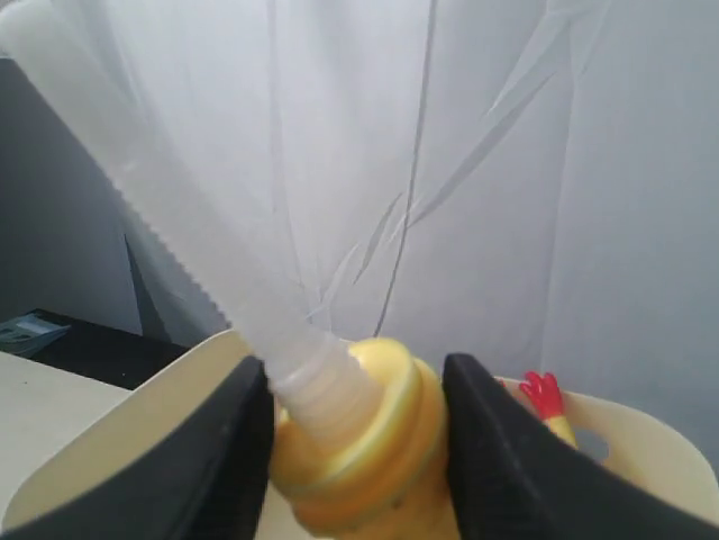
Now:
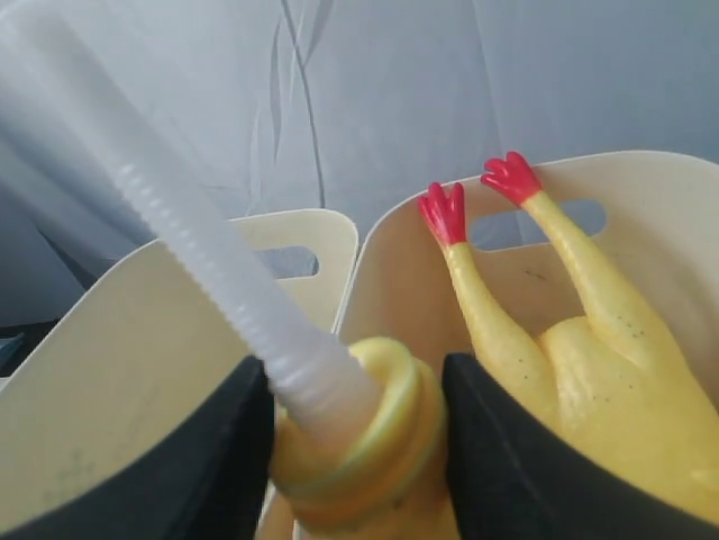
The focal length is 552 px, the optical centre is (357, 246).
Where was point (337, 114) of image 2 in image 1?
[419, 271]
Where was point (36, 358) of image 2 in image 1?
[141, 391]
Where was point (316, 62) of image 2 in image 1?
[418, 229]
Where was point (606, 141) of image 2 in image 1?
[629, 378]
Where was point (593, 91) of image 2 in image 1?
[630, 336]
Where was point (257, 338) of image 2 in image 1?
moved
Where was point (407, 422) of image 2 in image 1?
moved
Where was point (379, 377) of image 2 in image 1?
moved
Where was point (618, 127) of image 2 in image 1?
[643, 372]
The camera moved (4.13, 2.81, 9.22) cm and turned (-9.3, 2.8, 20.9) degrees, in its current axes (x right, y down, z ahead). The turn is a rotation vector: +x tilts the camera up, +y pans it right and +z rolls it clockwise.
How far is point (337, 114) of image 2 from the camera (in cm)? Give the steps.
In image 1: (419, 271)
Lens distortion: small
With the camera's turn undone = (419, 271) rotated by (9.3, -2.8, -20.9) degrees = (381, 164)
Disparity in y = 164 − 114 = 50 px
Pixels from centre = 164 − 246 = -82 px
Depth = (focal length × move down − pixels from centre × move ahead) ÷ disparity = (552 × 2.81 − (-82) × 9.22) ÷ 50 = (1551.12 − (-756.04)) ÷ 50 = 2307.16 ÷ 50 = 46.1 cm
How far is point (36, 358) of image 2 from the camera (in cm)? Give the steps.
In image 1: (141, 391)
Lens distortion: small
With the camera's turn undone = (141, 391) rotated by (9.3, -2.8, -20.9) degrees = (168, 372)
Disparity in x = 168 − 36 = 132 px
Pixels from centre = 168 − 357 = -189 px
Depth = (focal length × move right − pixels from centre × move ahead) ÷ disparity = (552 × 4.13 − (-189) × 9.22) ÷ 132 = (2279.76 − (-1742.58)) ÷ 132 = 4022.34 ÷ 132 = 30.5 cm
